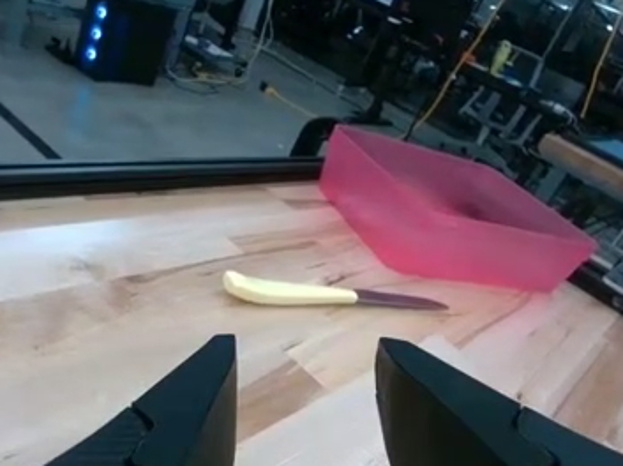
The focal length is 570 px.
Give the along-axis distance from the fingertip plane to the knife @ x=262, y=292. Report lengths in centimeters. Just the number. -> 25.2
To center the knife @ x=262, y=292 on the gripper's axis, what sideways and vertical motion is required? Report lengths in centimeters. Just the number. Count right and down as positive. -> -0.6, 9.3
